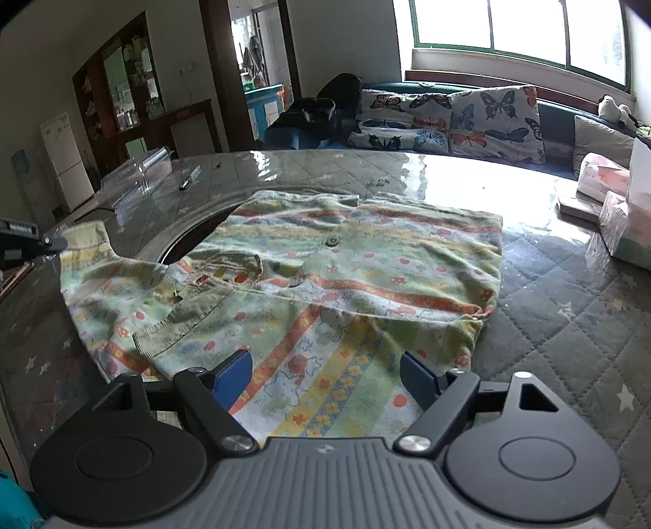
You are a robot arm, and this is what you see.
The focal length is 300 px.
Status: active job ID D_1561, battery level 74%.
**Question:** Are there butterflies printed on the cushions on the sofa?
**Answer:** Yes, the cushions have butterfly prints.

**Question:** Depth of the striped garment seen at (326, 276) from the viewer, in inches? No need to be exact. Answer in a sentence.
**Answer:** The camera is 10 inches from the striped garment seen at (326, 276).

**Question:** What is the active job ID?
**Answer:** The active job ID is D_1561.

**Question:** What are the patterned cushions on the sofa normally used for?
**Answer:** Resting or leaning on comfortably

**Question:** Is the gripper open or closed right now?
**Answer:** It is open.

